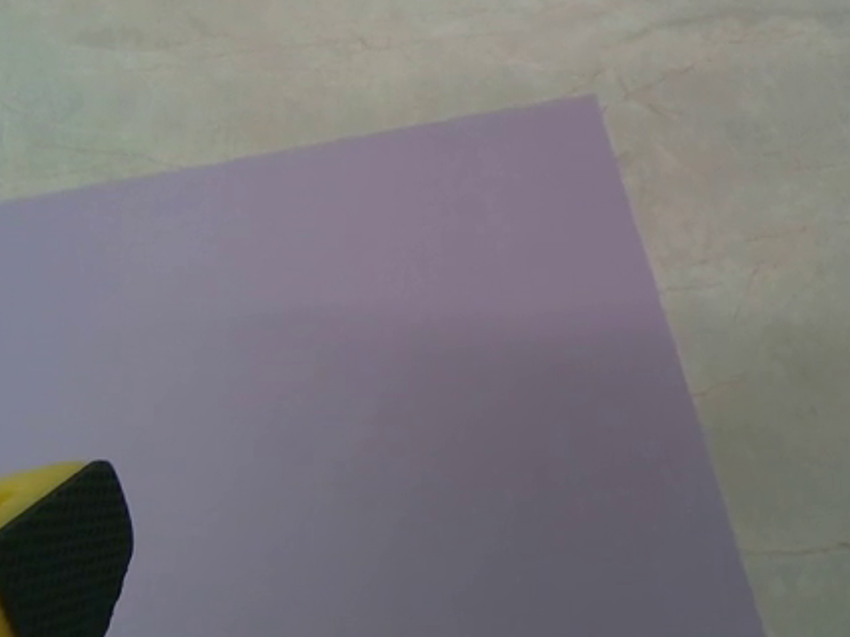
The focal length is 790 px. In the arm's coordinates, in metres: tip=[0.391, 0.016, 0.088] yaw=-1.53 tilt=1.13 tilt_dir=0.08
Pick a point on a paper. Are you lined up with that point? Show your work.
Paper: pixel (326, 402)
Where the gripper would land if it went straight down: (541, 624)
Offset right in the image ~ -0.048 m
Offset up in the image ~ 0.048 m
Image right, in the arm's axes = (cos(yaw), sin(yaw)) = (cos(-1.53), sin(-1.53)) = (0.041, -0.999)
Image up, in the arm's axes = (-sin(yaw), cos(yaw)) = (0.999, 0.041)
Move = offset right * image right + offset up * image up = -0.048 * (0.041, -0.999) + 0.048 * (0.999, 0.041) = (0.046, 0.050) m
New position = tip + move = (0.391, 0.016) + (0.046, 0.050) = (0.437, 0.066) m
Distance to move = sqrt(0.046**2 + 0.050**2) = 0.068 m
Lined up (within 0.02 m)? 0.068 >= 0.02, so no
